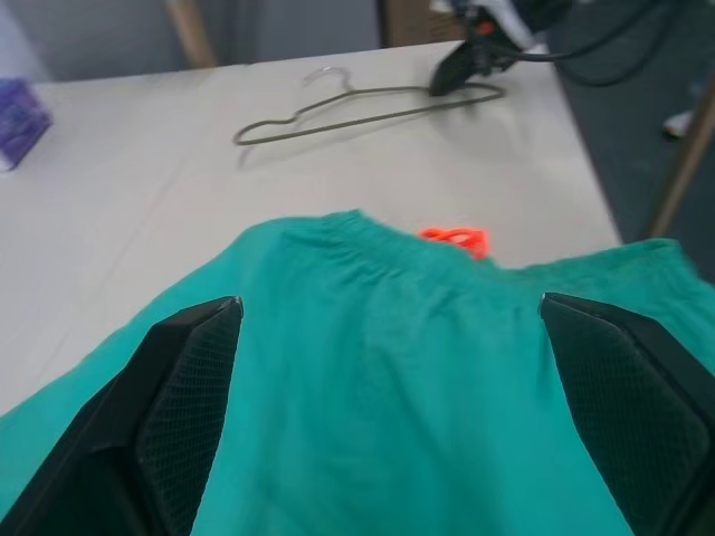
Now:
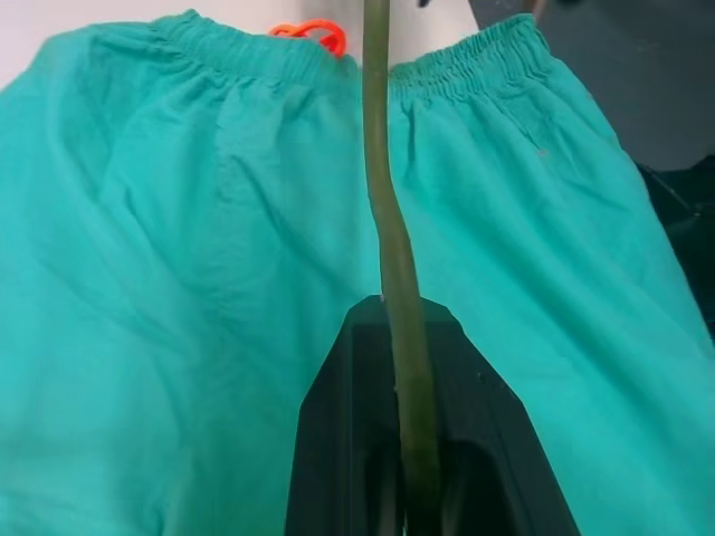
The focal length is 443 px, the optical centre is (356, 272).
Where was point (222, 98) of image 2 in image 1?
[373, 284]
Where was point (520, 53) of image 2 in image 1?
[661, 272]
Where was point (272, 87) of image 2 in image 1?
[417, 282]
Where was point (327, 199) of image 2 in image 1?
[458, 401]
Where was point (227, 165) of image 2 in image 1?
[371, 353]
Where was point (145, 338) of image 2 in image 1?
[278, 509]
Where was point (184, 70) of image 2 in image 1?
[345, 257]
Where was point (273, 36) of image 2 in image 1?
[422, 238]
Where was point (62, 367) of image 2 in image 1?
[205, 519]
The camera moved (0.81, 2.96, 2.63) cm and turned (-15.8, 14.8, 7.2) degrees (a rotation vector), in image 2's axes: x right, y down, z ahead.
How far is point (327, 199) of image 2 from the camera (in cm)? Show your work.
Same point in image 1: (458, 401)
Lens distortion: small
With the camera's turn undone = (458, 401) rotated by (15.8, -14.8, -7.2) degrees = (347, 268)
Disparity in y = 268 - 199 = 69 px
Pixels from centre = 268 - 272 = -4 px
Depth = (focal length * move down - pixels from centre * move ahead) / disparity = (443 * 2.96 - (-4) * 2.63) / 69 = (1311.28 - (-10.52)) / 69 = 1321.8 / 69 = 19.2 cm
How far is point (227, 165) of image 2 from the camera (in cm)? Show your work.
Same point in image 1: (371, 353)
Lens distortion: small
With the camera's turn undone = (371, 353) rotated by (15.8, -14.8, -7.2) degrees = (257, 235)
Disparity in y = 235 - 165 = 70 px
Pixels from centre = 235 - 272 = -37 px
Depth = (focal length * move down - pixels from centre * move ahead) / disparity = (443 * 2.96 - (-37) * 2.63) / 70 = (1311.28 - (-97.31)) / 70 = 1408.59 / 70 = 20.1 cm
